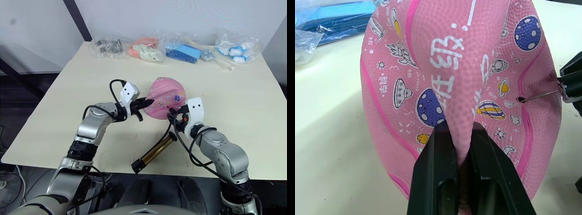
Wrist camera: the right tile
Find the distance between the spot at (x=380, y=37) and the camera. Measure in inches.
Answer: 5.1 inches
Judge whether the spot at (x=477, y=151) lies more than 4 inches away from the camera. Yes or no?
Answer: no
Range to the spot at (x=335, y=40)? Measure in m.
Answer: 0.420 meters
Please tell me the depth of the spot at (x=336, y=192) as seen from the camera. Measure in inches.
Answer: 6.8 inches
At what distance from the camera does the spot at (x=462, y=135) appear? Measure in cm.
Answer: 6.4 centimeters
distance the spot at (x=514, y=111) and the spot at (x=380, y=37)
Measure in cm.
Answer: 11.1 centimeters
